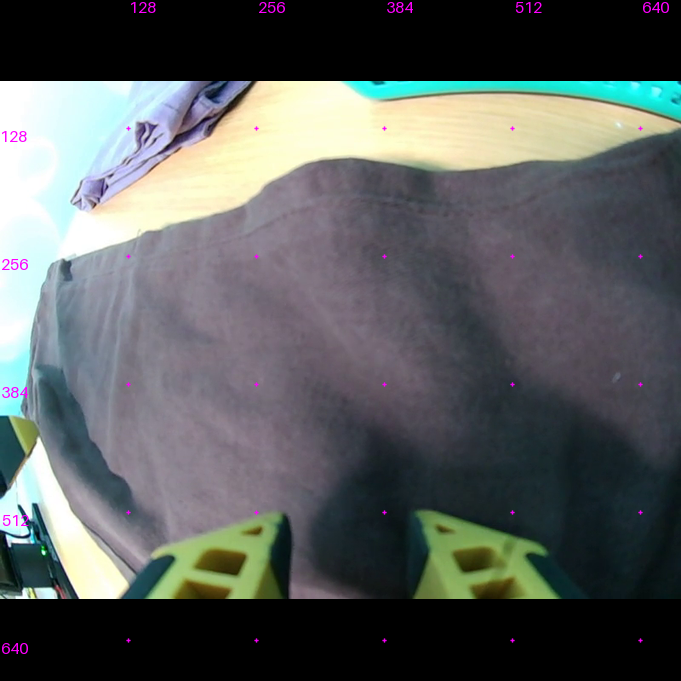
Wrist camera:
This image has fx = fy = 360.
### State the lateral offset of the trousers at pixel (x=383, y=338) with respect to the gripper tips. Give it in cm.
The side offset from the fingertips to the trousers at pixel (x=383, y=338) works out to 0.8 centimetres to the right.

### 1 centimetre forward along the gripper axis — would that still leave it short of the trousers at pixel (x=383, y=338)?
yes

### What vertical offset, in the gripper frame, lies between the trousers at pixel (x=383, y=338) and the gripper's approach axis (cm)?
The up/down move of the end effector in its own frame that lines it up with the trousers at pixel (x=383, y=338) is 4.0 centimetres up.

